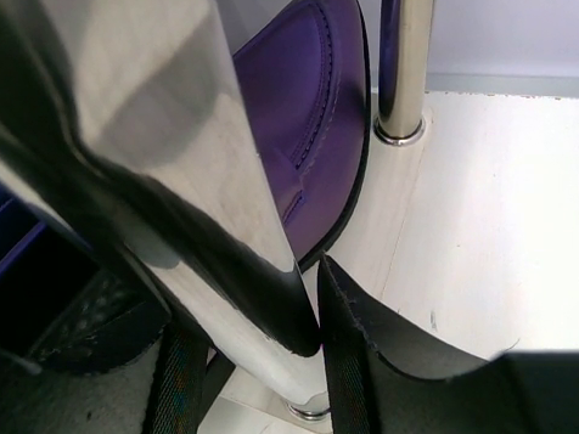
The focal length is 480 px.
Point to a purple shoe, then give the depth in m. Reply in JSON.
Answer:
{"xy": [308, 79], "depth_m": 0.242}

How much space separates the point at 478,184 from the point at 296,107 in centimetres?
17.0

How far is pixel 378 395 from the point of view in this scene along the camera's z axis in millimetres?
65

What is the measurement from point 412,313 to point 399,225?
0.066m

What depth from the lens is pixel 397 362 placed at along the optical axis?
0.072 meters

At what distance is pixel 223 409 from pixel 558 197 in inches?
10.27

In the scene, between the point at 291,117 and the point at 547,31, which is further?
the point at 547,31

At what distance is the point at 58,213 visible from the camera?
0.067m

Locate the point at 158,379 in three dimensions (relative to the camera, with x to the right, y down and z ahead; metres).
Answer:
(-0.022, 0.027, 0.078)

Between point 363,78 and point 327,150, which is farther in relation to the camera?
point 363,78

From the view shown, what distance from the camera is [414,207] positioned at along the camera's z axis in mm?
338

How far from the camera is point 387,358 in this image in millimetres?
75

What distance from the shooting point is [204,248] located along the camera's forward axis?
0.085 meters

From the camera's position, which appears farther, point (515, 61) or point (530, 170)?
point (515, 61)

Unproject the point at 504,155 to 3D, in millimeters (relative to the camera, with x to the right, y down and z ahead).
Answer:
(155, -45, 348)

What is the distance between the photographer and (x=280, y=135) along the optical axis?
0.226 meters

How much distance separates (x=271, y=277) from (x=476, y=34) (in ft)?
1.120

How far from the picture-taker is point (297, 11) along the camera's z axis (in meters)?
0.262
